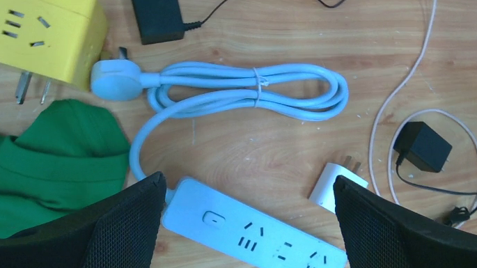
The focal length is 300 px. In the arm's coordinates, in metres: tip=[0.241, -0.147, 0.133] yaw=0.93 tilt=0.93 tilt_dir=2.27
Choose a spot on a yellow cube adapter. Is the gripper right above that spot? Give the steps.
Yellow cube adapter: pixel (35, 29)
Spot straight below the gripper: (208, 164)
Gap right in the picture ≈ -0.115 m
Gap up in the picture ≈ 0.083 m
Picture right, in the arm's axes = (cos(yaw), sin(yaw)) = (cos(0.93), sin(0.93)) = (0.598, 0.802)
Picture up, in the arm's axes = (-sin(yaw), cos(yaw)) = (-0.802, 0.598)
Move = gap right · picture right + gap up · picture up = -0.115 · (0.598, 0.802) + 0.083 · (-0.802, 0.598) = (-0.135, -0.043) m
Goal = tip + move = (0.241, -0.147) + (-0.135, -0.043) = (0.106, -0.190) m
Distance to move = √((-0.135)² + (-0.043)²) = 0.142 m
Lined up (within 0.02 m)? 0.142 ≥ 0.02, so no
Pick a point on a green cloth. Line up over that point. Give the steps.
Green cloth: pixel (25, 179)
Spot straight below the gripper: (208, 164)
Gap right in the picture ≈ -0.128 m
Gap up in the picture ≈ -0.008 m
Picture right, in the arm's axes = (cos(yaw), sin(yaw)) = (cos(0.93), sin(0.93)) = (0.598, 0.802)
Picture up, in the arm's axes = (-sin(yaw), cos(yaw)) = (-0.802, 0.598)
Move = gap right · picture right + gap up · picture up = -0.128 · (0.598, 0.802) + (-0.008) · (-0.802, 0.598) = (-0.070, -0.107) m
Goal = tip + move = (0.241, -0.147) + (-0.070, -0.107) = (0.171, -0.254) m
Distance to move = √((-0.070)² + (-0.107)²) = 0.128 m
Lined up before the move (within 0.02 m)? 0.128 ≥ 0.02, so no
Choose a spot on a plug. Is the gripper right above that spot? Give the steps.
Plug: pixel (420, 146)
Spot straight below the gripper: (208, 164)
Gap right in the picture ≈ 0.212 m
Gap up in the picture ≈ 0.021 m
Picture right, in the arm's axes = (cos(yaw), sin(yaw)) = (cos(0.93), sin(0.93)) = (0.598, 0.802)
Picture up, in the arm's axes = (-sin(yaw), cos(yaw)) = (-0.802, 0.598)
Move = gap right · picture right + gap up · picture up = 0.212 · (0.598, 0.802) + 0.021 · (-0.802, 0.598) = (0.110, 0.183) m
Goal = tip + move = (0.241, -0.147) + (0.110, 0.183) = (0.351, 0.036) m
Distance to move = √(0.110² + 0.183²) = 0.214 m
Lined up (within 0.02 m)? 0.214 ≥ 0.02, so no
